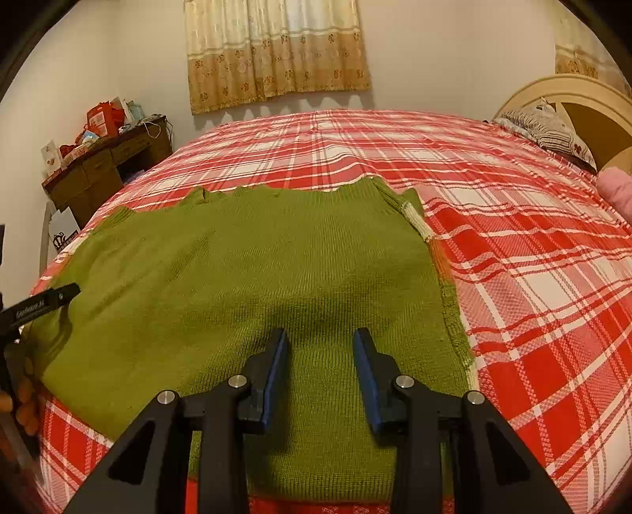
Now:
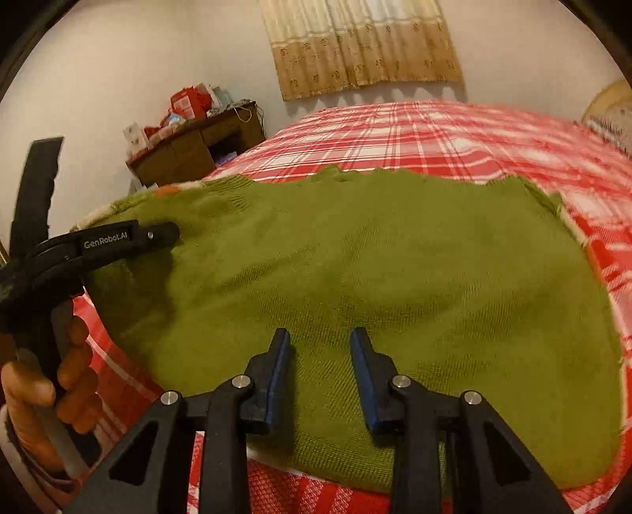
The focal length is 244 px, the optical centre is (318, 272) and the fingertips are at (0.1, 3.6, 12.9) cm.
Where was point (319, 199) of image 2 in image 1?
[180, 223]
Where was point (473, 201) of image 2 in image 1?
[321, 208]
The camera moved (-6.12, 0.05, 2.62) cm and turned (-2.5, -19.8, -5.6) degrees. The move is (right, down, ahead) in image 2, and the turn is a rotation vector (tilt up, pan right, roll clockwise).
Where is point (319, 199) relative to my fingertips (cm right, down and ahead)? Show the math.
In image 1: (180, 223)
Lens distortion: too large to triangulate
Depth ≈ 23.1 cm
Right of the camera ≈ 0.1 cm
Down from the camera ≈ -7.1 cm
Offset = (right, down, depth) − fingertips = (0.1, -7.1, 23.1) − (0.1, 3.6, 12.9) = (0.0, -10.7, 10.2) cm
Between the fingers? no
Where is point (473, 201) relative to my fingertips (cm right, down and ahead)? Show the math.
In image 1: (321, 208)
Lens distortion: too large to triangulate
Depth ≈ 16.6 cm
Right of the camera ≈ 12.9 cm
Down from the camera ≈ -5.9 cm
Offset = (right, down, depth) − fingertips = (12.9, -5.9, 16.6) − (0.1, 3.6, 12.9) = (12.8, -9.5, 3.7) cm
Between the fingers? no
